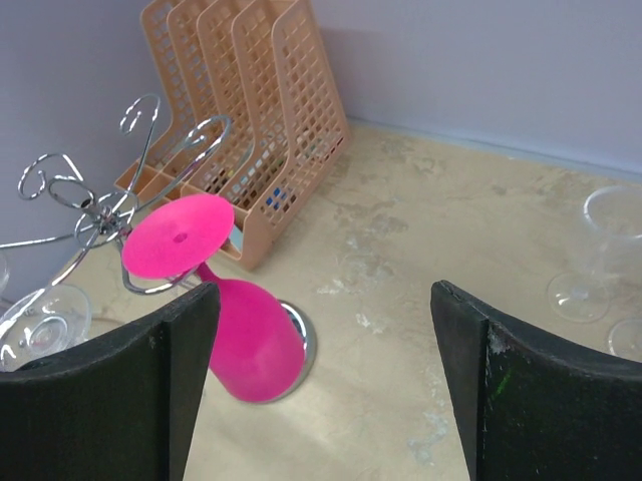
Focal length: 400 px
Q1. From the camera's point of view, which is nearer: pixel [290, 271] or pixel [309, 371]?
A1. Pixel [309, 371]

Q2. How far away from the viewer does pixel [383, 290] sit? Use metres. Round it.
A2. 0.57 m

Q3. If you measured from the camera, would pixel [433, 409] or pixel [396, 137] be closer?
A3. Pixel [433, 409]

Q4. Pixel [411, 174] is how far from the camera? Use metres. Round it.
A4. 0.67 m

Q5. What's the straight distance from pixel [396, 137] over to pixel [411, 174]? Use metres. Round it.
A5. 0.10 m

